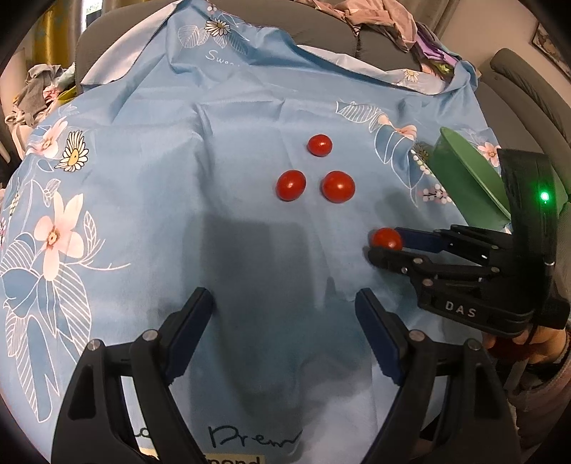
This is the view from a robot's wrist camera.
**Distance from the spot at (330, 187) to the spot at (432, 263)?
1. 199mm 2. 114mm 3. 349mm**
2

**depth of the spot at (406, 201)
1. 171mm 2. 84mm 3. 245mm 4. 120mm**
3

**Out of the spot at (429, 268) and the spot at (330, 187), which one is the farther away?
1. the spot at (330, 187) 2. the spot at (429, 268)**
1

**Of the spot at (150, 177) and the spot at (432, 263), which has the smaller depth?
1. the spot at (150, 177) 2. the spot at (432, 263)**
2

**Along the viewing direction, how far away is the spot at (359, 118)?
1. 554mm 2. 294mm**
2

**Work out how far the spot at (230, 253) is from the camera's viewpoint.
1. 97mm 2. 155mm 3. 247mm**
2

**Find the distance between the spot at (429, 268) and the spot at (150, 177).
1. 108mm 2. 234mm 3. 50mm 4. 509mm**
2

